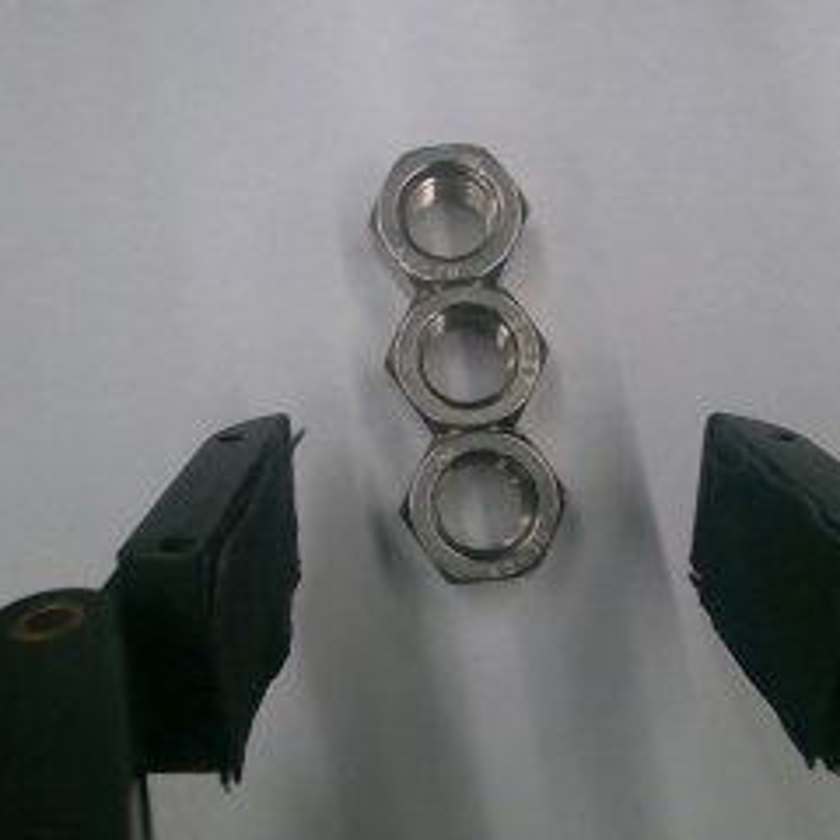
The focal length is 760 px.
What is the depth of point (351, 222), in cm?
12.1
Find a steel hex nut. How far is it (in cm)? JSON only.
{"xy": [470, 306], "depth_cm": 11.0}
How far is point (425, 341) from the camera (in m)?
0.112
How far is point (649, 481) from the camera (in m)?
0.118
